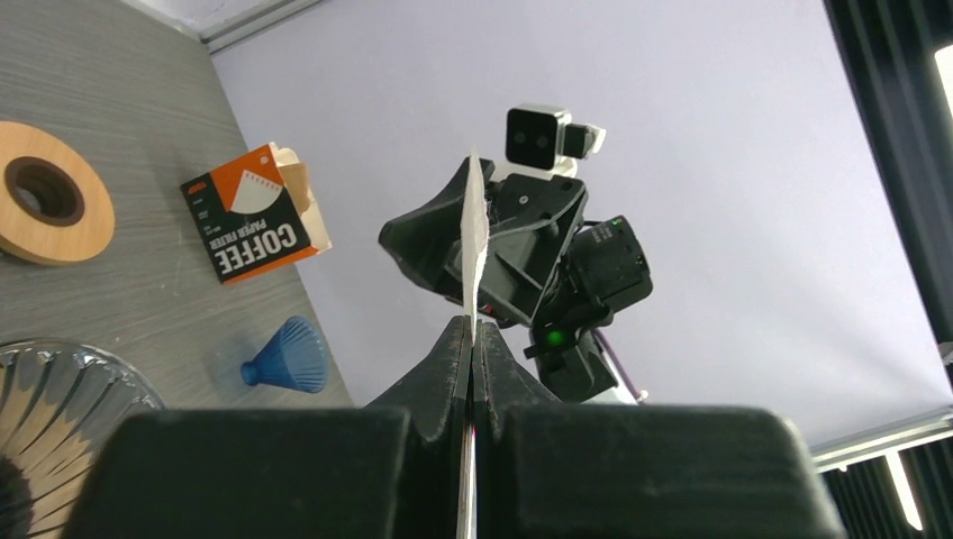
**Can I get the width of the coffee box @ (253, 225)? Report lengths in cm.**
approximately 14.6 cm

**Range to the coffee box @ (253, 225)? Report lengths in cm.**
approximately 58.7 cm

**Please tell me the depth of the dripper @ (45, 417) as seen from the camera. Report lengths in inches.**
approximately 7.9 in

